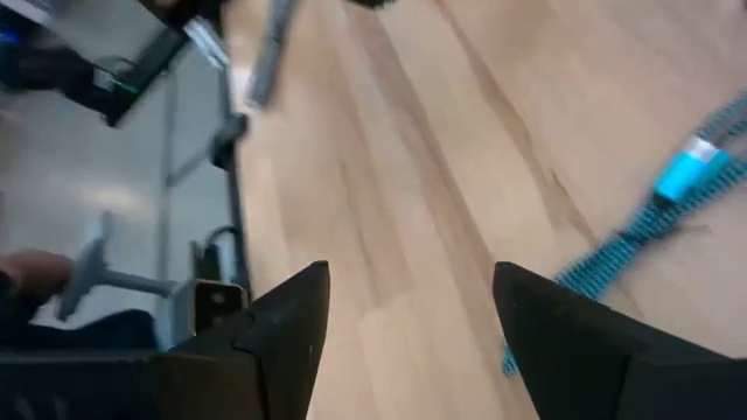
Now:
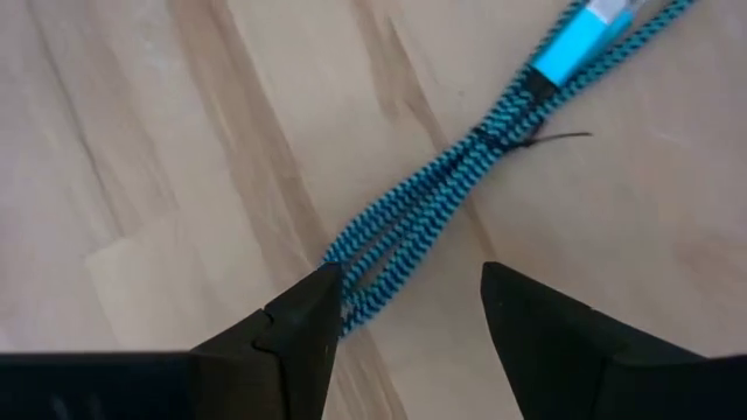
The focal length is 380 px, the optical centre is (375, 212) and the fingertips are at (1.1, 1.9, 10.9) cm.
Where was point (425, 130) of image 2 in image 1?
[582, 235]
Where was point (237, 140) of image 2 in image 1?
[454, 247]
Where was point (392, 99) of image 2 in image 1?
[558, 218]
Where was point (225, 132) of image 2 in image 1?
[447, 242]
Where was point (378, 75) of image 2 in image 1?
[547, 203]
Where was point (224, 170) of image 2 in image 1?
[445, 265]
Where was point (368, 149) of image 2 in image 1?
[542, 250]
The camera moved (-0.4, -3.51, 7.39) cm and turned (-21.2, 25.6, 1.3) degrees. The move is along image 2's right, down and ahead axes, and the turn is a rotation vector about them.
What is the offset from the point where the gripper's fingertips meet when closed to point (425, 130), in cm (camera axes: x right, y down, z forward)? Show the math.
In image 1: (582, 235)
Lens distortion: small
Corrected for the turn = (582, 235) rotated by (21.2, -25.6, -1.3) degrees = (397, 92)
Shift in y = 92 - 130 = -38 px
Pixels from centre = 92 - 212 = -120 px
Depth = (focal length × move down - pixels from centre × move ahead) / shift = (380 × (-3.51) - (-120) × 7.39) / (-38) = (-1333.8 - (-886.8)) / (-38) = -447 / (-38) = 11.8 cm
Right of the camera = (x - centre x) × depth / focal length = (425 - 375) × 11.8 / 380 = 1.6 cm
Down from the camera = (y - centre y) × depth / focal length = (130 - 212) × 11.8 / 380 = -2.5 cm
Offset = (right, down, depth) - fingertips = (1.6, -2.5, 11.8) - (1.1, 1.9, 10.9) = (0.5, -4.4, 0.9) cm
Is that point where the fingertips would close? no
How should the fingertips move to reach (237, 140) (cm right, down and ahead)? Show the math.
In image 1: (454, 247)
Lens distortion: small
Corrected for the turn = (454, 247) rotated by (21.2, -25.6, -1.3) degrees = (278, 101)
Shift in x = 278 - 237 = 41 px
Pixels from centre = 278 - 375 = -97 px
Depth = (focal length × move right - pixels from centre × move ahead) / shift = (380 × (-0.4) - (-97) × 7.39) / 41 = (-152 - (-716.83)) / 41 = 564.83 / 41 = 13.8 cm
Right of the camera = (x - centre x) × depth / focal length = (237 - 375) × 13.8 / 380 = -5.0 cm
Down from the camera = (y - centre y) × depth / focal length = (140 - 212) × 13.8 / 380 = -2.6 cm
Offset = (right, down, depth) - fingertips = (-5.0, -2.6, 13.8) - (1.1, 1.9, 10.9) = (-6.1, -4.5, 2.9) cm
Is that point where the fingertips would close? no
